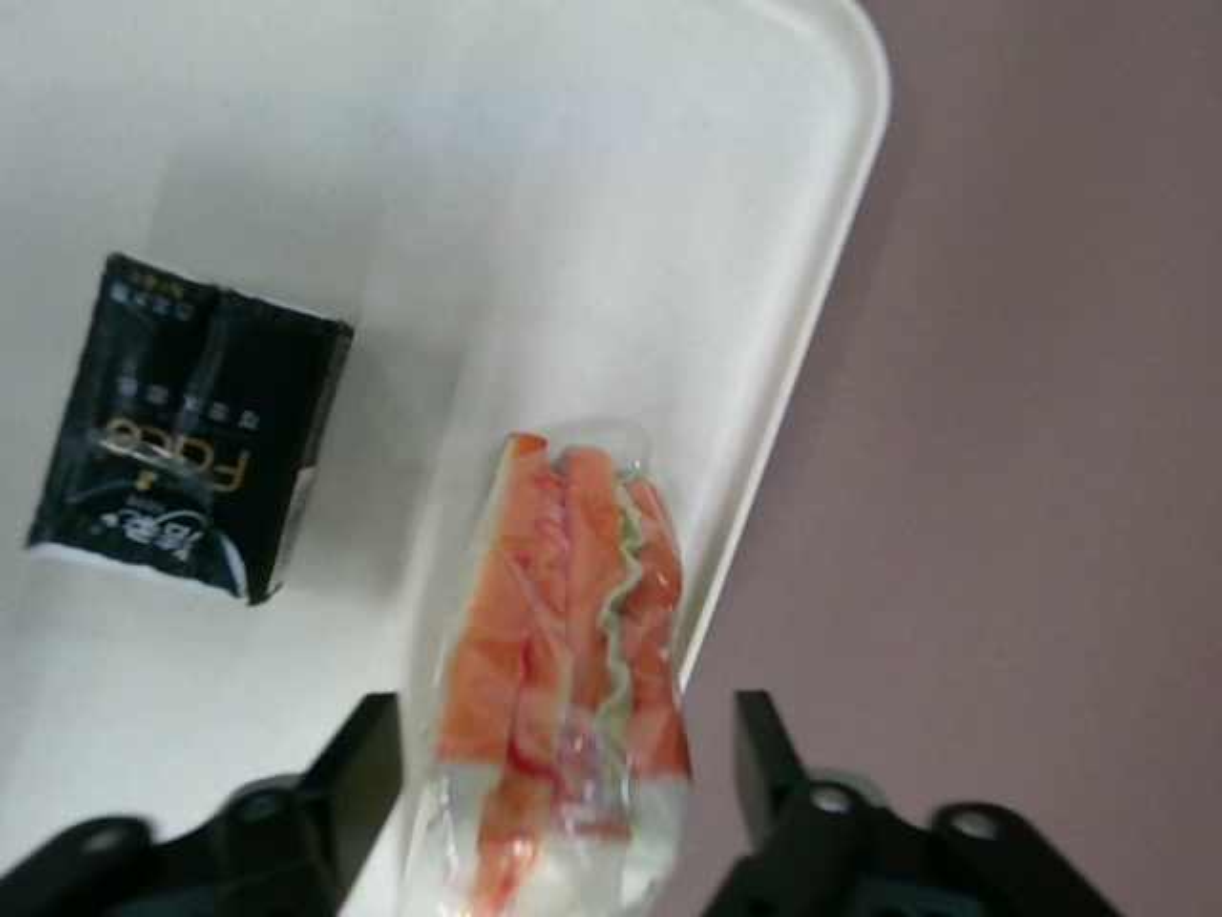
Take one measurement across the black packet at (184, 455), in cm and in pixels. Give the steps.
Real size ≈ 6.8 cm
Opposite edges: (152, 570), (232, 290)
Size in the image = √((232 − 152)² + (570 − 290)²) = 291 px
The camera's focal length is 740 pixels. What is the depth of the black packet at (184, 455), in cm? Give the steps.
Depth = focal length × real size / size in the image = 740 × 6.8 / 291 = 17.3 cm
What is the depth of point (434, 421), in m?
0.211
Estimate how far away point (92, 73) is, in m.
0.189
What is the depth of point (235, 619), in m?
0.204
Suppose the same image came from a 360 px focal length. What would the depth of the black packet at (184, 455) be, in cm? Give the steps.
Depth = focal length × real size / size in the image = 360 × 6.8 / 291 = 8.4 cm
